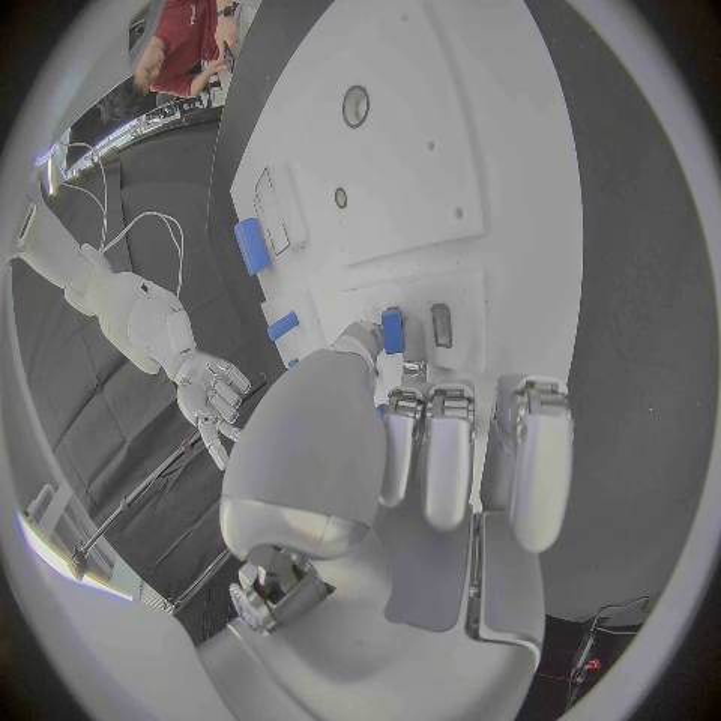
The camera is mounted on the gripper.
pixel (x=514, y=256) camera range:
8.0 centimetres
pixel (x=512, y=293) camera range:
8.8 centimetres
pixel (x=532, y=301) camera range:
8.2 centimetres
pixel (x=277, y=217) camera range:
17.1 centimetres
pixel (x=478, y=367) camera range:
11.4 centimetres
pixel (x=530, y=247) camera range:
7.2 centimetres
